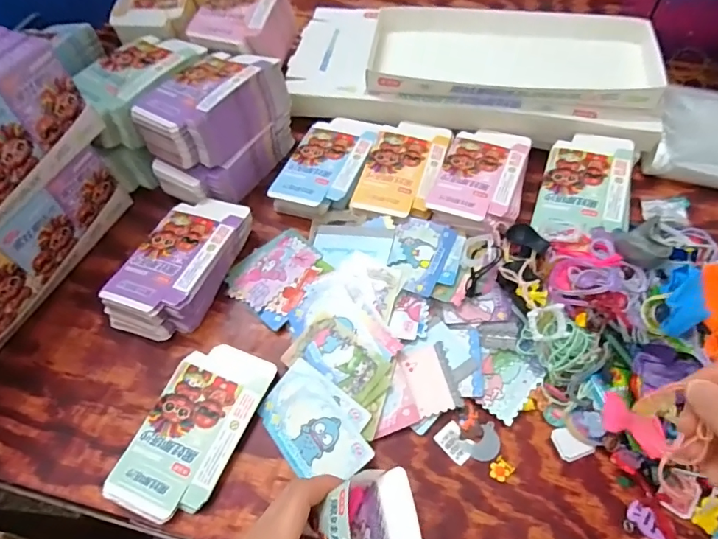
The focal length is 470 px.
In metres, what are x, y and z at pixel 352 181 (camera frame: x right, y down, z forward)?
(-0.007, -0.098, 0.525)

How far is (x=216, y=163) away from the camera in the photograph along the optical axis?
1.672 ft

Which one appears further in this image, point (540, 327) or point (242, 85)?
point (242, 85)

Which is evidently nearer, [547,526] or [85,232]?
[547,526]

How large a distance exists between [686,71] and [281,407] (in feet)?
2.251

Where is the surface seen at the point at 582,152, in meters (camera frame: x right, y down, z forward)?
(0.251, -0.130, 0.520)

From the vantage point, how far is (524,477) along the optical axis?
0.379 meters

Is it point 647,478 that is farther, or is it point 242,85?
point 242,85

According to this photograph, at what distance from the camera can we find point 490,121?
559 mm

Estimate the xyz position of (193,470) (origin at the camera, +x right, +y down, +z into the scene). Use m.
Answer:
(-0.138, 0.167, 0.384)

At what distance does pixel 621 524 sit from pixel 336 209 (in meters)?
0.395

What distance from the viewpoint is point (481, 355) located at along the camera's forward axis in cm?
42.2

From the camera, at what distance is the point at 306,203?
1.675 ft

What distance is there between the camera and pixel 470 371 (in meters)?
0.414

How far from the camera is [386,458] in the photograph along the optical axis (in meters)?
0.390

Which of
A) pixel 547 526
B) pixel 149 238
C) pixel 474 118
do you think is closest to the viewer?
pixel 547 526

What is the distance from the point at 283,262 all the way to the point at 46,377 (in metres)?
0.249

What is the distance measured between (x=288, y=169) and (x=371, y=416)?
0.294m

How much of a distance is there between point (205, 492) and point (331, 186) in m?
0.321

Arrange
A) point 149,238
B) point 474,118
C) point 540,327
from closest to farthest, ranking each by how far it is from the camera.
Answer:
1. point 540,327
2. point 149,238
3. point 474,118

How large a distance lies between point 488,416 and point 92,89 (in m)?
0.515

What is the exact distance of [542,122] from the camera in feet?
1.796

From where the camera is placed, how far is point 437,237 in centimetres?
48.2
